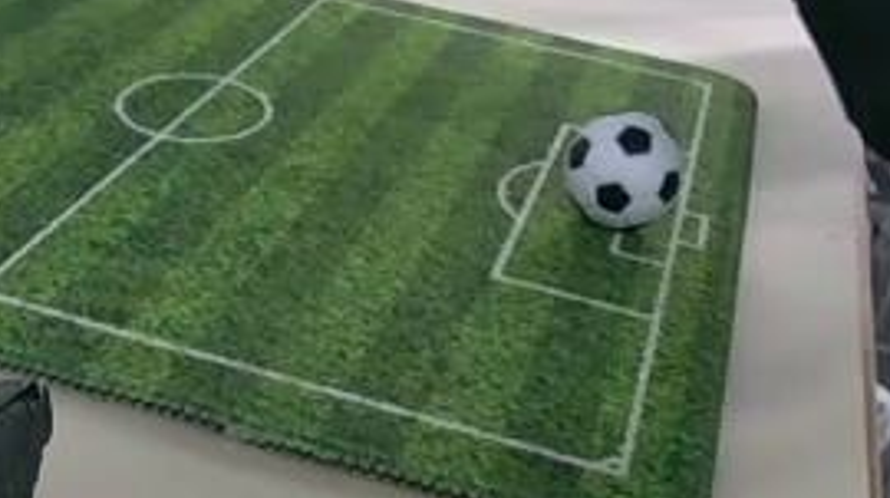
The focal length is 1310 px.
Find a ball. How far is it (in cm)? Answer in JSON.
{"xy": [621, 166], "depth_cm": 25.3}
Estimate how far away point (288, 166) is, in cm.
26.3
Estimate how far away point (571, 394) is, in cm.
20.9
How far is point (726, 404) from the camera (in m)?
0.215
